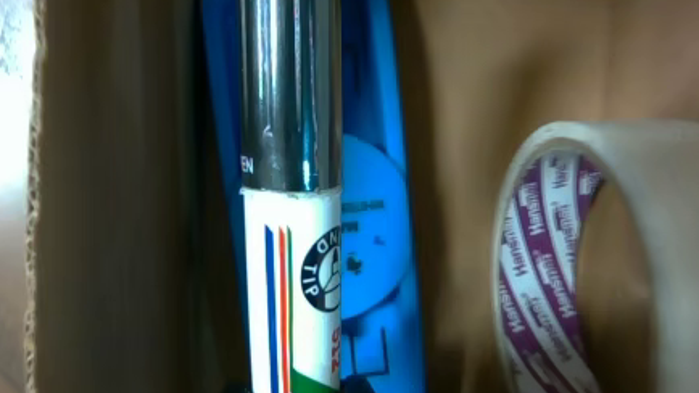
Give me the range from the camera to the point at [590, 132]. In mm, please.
about 118 millimeters
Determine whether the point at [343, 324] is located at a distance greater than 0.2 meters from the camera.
no
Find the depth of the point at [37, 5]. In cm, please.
about 7.1 centimeters
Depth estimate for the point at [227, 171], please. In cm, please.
about 14.5 centimeters
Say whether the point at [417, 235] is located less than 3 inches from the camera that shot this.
no
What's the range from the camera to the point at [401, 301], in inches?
about 6.2 inches
